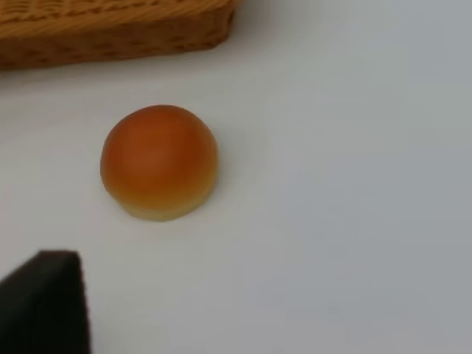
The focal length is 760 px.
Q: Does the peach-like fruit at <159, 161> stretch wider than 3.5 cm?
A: yes
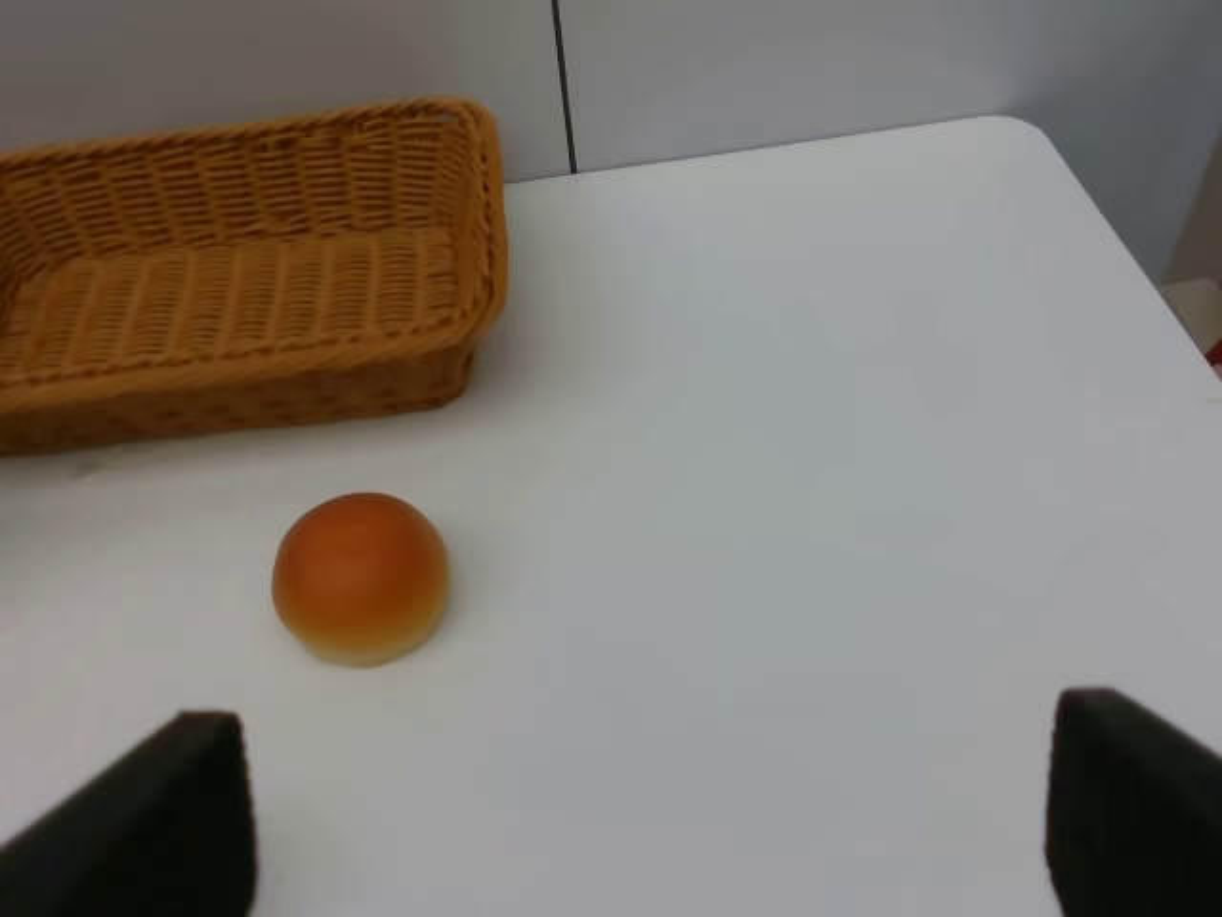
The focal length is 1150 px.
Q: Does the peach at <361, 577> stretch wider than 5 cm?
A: yes
